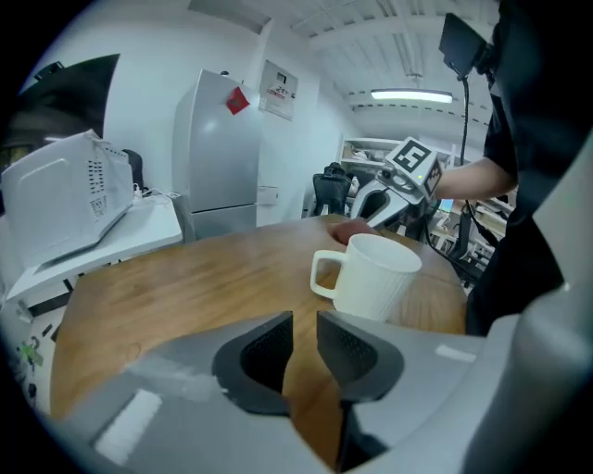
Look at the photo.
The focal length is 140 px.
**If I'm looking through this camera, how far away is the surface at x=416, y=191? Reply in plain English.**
The camera sees the surface at x=416, y=191 at a depth of 18 centimetres.

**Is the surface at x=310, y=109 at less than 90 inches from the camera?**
yes

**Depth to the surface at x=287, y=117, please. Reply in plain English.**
The surface at x=287, y=117 has a depth from the camera of 121 centimetres.

